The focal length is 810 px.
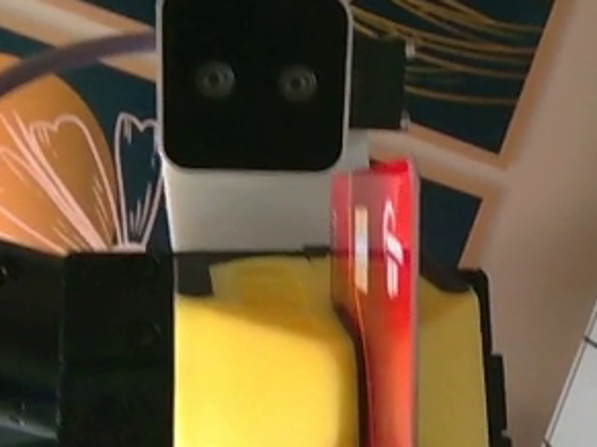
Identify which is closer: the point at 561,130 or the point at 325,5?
the point at 325,5

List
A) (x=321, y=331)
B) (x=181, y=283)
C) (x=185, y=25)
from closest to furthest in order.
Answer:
(x=321, y=331) → (x=181, y=283) → (x=185, y=25)

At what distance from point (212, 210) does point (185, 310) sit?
7.4cm

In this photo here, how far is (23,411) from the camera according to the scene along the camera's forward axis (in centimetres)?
25.1

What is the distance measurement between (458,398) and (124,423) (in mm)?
87

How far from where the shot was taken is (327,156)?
189mm

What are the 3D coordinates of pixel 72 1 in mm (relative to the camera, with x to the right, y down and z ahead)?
(-188, -188, 728)

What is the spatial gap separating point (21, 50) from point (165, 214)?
182 millimetres

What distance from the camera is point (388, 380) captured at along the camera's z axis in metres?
0.10

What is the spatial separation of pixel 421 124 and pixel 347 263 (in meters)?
0.65

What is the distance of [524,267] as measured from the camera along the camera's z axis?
2.454 feet

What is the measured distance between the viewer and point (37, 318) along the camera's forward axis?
0.25 meters

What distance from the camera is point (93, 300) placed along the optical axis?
0.18 meters

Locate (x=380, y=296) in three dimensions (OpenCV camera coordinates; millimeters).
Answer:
(10, 9, 97)

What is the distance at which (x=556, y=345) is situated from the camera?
0.74 metres

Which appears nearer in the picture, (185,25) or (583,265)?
(185,25)

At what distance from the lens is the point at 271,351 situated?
0.11m
